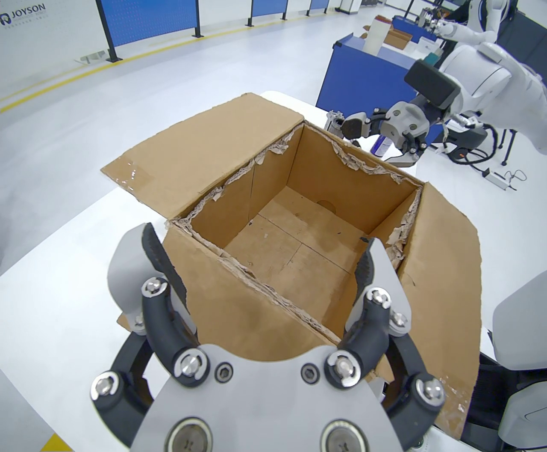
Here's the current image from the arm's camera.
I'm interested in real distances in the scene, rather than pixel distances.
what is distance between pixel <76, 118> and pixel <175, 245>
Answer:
2.199 m
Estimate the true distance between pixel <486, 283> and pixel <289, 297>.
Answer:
1.765 m
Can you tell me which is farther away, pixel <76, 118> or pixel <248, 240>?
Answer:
pixel <76, 118>
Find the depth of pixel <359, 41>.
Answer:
0.975 m
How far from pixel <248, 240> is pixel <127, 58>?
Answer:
3.253 m
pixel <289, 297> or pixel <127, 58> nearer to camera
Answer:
pixel <289, 297>
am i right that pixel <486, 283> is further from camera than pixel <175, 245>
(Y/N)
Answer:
Y
